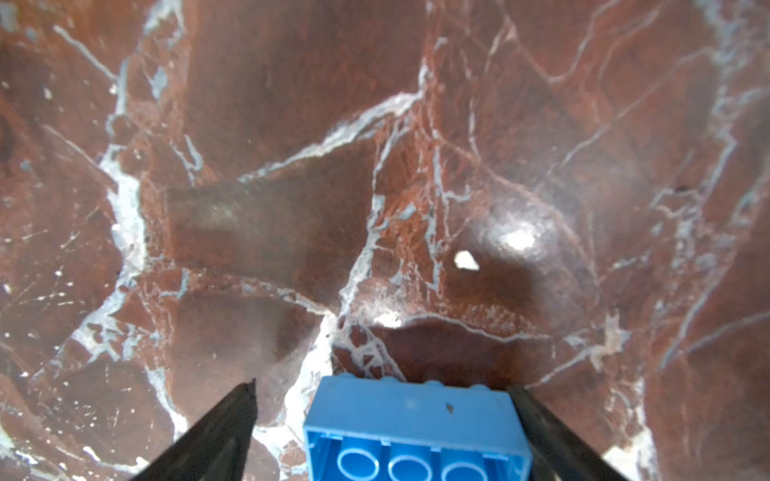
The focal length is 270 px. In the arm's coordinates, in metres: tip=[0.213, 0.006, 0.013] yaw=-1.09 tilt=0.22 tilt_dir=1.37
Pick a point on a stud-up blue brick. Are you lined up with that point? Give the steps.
Stud-up blue brick: pixel (386, 429)
Where the gripper would land: (371, 396)
Gap right in the image ≈ 0.006 m
Gap up in the image ≈ 0.006 m, ignoring height (the point only appears below the landing spot because of the viewpoint)
Image right, in the arm's axes = (cos(yaw), sin(yaw)) = (cos(-1.09), sin(-1.09)) = (0.462, -0.887)
Image up, in the arm's axes = (-sin(yaw), cos(yaw)) = (0.887, 0.462)
Move = gap right · image right + gap up · image up = 0.006 · (0.462, -0.887) + 0.006 · (0.887, 0.462) = (0.008, -0.003) m
Goal = tip + move = (0.213, 0.006) + (0.008, -0.003) = (0.221, 0.003) m
Length of the move = √(0.008² + (-0.003)²) = 0.009 m
Lined up (within 0.02 m)? 0.009 < 0.02, so yes
